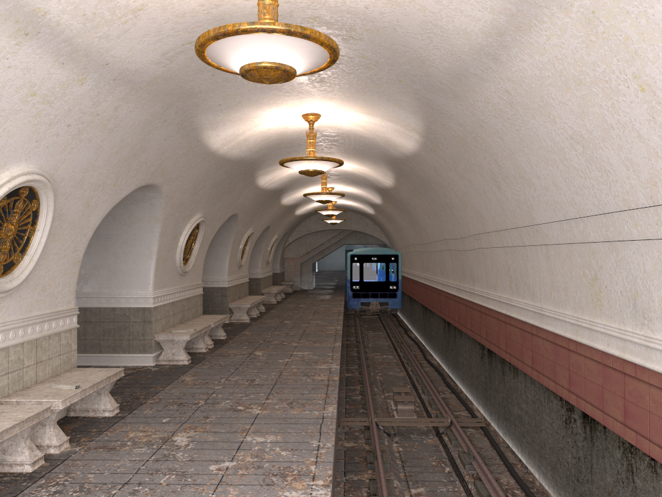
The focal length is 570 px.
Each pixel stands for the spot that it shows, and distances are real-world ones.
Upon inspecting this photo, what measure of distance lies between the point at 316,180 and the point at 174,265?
22.3ft

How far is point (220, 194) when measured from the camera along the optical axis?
11.6 m

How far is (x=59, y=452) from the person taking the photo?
5355mm

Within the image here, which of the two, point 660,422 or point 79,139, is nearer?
point 660,422

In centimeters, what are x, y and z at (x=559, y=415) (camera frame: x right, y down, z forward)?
(261, 190, 656)

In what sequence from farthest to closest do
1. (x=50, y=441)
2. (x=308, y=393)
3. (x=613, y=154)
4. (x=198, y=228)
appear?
(x=198, y=228), (x=308, y=393), (x=50, y=441), (x=613, y=154)

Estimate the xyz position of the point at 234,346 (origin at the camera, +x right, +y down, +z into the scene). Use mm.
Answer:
(-1934, 1973, 11549)

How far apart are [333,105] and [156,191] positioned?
293 centimetres

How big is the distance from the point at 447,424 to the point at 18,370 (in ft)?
21.1

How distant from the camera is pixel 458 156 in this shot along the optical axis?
7.77 meters

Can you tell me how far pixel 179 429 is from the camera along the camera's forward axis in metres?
6.08

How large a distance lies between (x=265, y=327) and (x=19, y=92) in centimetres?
1072

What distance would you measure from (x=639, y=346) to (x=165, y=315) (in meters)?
7.90

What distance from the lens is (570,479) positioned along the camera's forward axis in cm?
624

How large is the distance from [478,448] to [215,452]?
4614 millimetres

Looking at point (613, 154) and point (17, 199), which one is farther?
point (17, 199)

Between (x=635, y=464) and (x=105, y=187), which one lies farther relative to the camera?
(x=105, y=187)

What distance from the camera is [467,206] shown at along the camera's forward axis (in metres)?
9.18

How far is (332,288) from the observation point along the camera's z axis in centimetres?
3138

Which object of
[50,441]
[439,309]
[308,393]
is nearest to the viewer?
[50,441]

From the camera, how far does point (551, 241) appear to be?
20.3 feet

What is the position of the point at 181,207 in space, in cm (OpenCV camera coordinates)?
(-258, -71, 992)

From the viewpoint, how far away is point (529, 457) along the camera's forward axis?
7.63 meters
